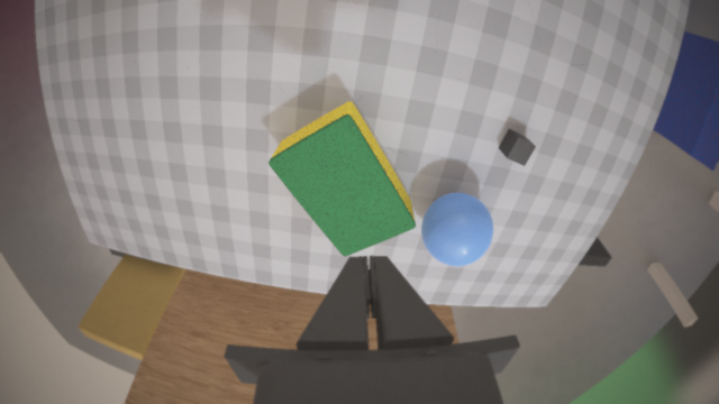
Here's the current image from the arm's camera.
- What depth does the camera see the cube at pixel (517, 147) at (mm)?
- 235 mm
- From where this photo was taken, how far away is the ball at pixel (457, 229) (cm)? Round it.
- 24 cm
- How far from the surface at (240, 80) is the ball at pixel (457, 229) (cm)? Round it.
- 22 cm
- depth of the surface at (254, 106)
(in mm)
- 242 mm
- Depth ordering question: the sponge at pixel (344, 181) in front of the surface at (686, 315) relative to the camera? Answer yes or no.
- Yes
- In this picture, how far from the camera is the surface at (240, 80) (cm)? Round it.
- 23 cm
